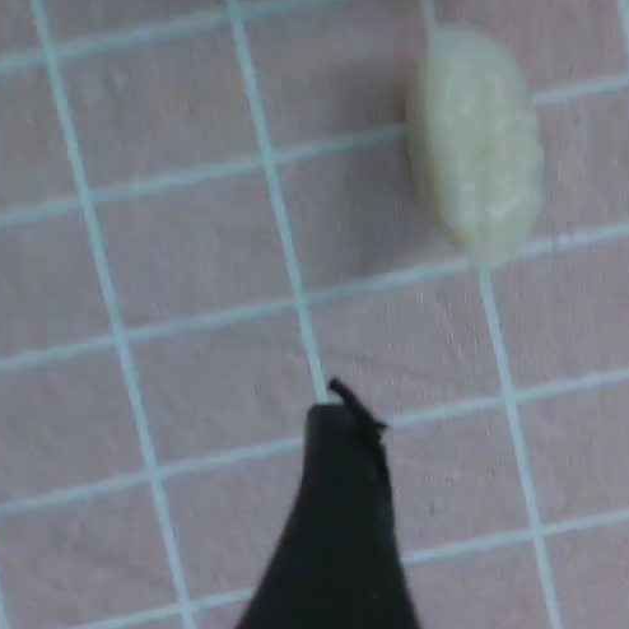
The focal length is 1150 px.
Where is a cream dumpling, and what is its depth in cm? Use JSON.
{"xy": [476, 139], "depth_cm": 29.0}
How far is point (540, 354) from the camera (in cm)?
30.4
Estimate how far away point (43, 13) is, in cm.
29.1
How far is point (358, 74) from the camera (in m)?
0.294
